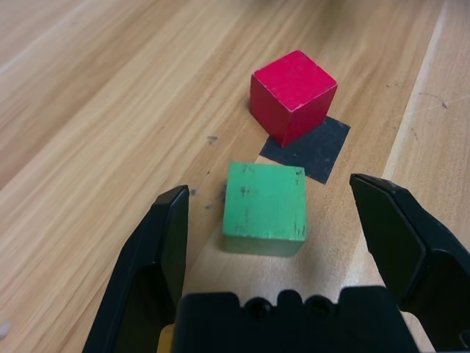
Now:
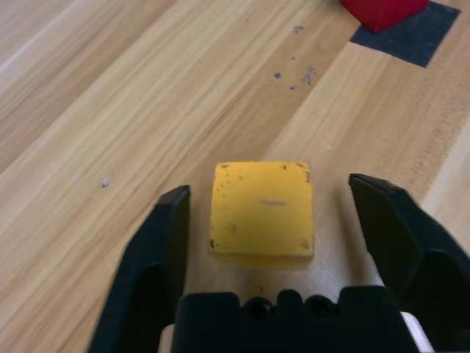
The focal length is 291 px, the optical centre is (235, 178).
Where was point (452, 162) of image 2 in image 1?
[349, 280]
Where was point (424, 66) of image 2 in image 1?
[324, 183]
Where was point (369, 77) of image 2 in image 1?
hidden
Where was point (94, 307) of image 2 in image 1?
out of view
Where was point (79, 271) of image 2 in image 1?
out of view
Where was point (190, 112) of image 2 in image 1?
[105, 235]
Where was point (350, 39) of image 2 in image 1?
[260, 152]
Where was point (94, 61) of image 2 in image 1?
out of view
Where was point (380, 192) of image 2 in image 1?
on the gripper
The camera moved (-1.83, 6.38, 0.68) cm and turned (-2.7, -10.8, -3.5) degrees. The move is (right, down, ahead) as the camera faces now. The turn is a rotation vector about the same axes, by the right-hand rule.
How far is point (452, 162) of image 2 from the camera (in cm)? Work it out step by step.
In image 1: (349, 280)
Lens distortion: small
Corrected for the turn = (349, 280) rotated by (2.7, 10.8, 3.5) degrees = (409, 283)
Parallax in y = 283 − 162 = 121 px
Pixels from centre = 283 − 178 = 105 px
Depth = (focal length × move down − pixels from centre × move ahead) ÷ parallax = (291 × 6.38 − 105 × 0.68) ÷ 121 = (1856.58 − 71.4) ÷ 121 = 1785.18 ÷ 121 = 14.8 cm
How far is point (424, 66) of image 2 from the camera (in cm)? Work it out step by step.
In image 1: (324, 183)
Lens distortion: small
Corrected for the turn = (324, 183) rotated by (2.7, 10.8, 3.5) degrees = (388, 177)
Parallax in y = 177 − 66 = 111 px
Pixels from centre = 177 − 178 = -1 px
Depth = (focal length × move down − pixels from centre × move ahead) ÷ parallax = (291 × 6.38 − (-1) × 0.68) ÷ 111 = (1856.58 − (-0.68)) ÷ 111 = 1857.26 ÷ 111 = 16.7 cm
